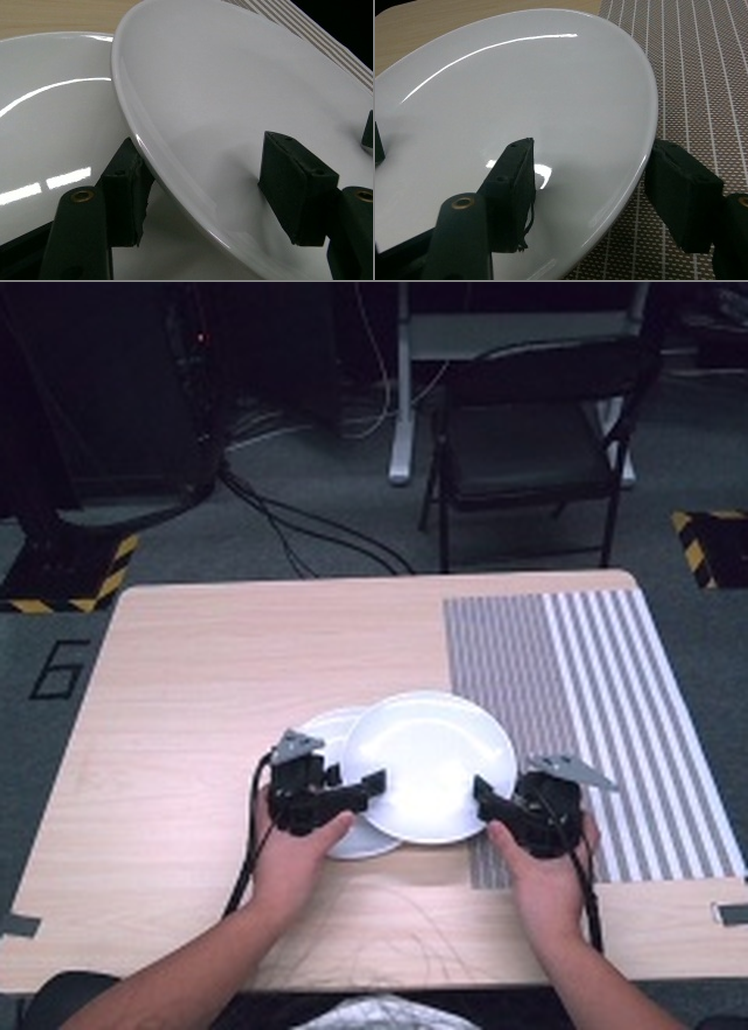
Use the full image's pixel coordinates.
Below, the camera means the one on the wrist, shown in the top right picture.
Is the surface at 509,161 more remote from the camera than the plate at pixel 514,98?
Nope.
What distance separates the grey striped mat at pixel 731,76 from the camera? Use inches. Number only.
6.4
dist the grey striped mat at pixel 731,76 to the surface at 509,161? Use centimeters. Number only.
15.9
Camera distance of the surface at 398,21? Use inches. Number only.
18.4
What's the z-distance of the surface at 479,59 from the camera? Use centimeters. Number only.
19.2
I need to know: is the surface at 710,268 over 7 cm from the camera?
Yep.
